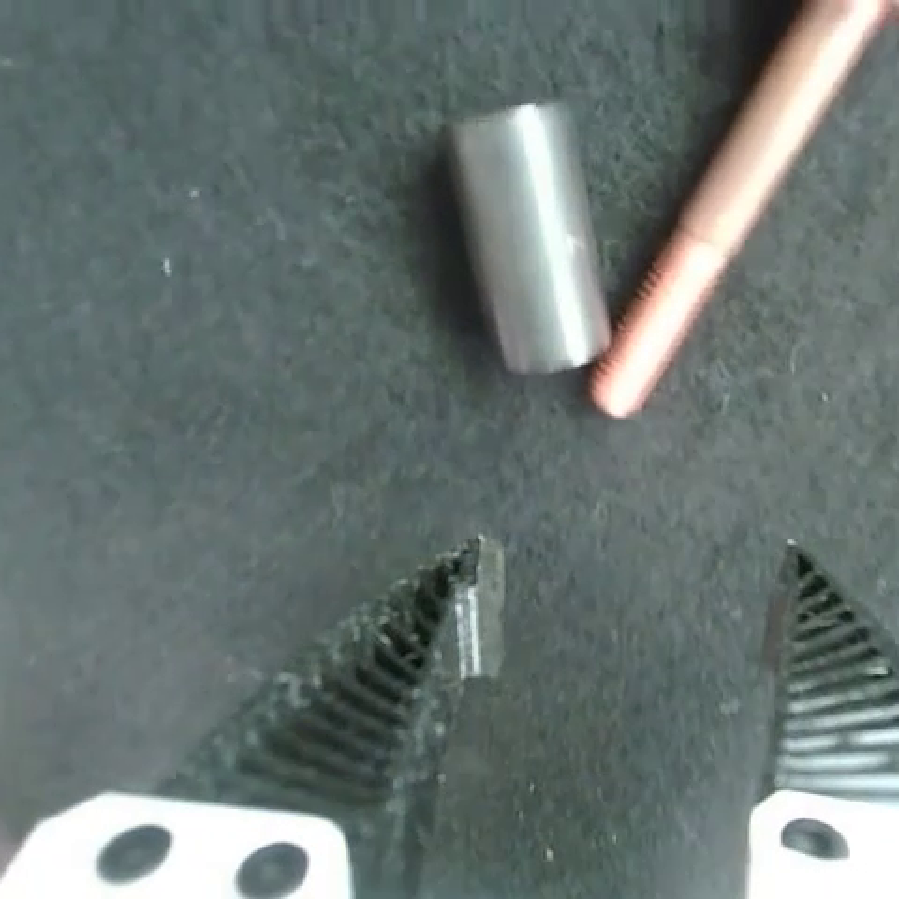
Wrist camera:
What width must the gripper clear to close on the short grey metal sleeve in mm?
19 millimetres.

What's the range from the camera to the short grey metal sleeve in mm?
123 millimetres.

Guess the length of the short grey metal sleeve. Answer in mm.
38 millimetres.

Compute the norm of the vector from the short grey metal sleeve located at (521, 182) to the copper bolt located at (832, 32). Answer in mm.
48 millimetres.

